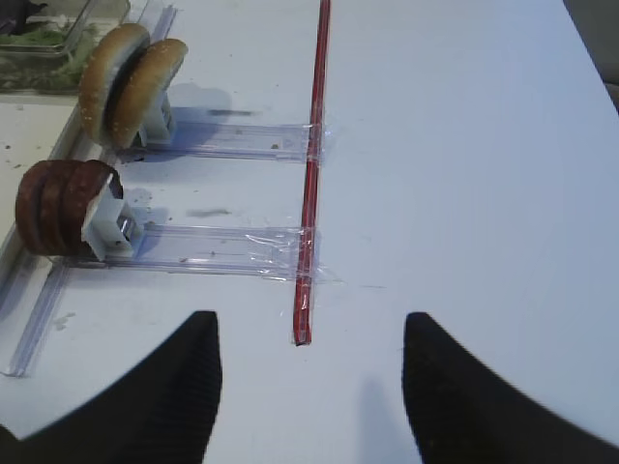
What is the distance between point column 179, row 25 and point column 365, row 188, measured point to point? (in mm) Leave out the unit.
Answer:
286
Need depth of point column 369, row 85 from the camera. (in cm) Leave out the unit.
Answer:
44.6
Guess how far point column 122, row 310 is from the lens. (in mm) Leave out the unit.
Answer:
308
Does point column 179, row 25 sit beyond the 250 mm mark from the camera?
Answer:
yes
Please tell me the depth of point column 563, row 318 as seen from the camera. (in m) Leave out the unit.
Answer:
0.307
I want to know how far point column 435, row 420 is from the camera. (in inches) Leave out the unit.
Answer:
3.7
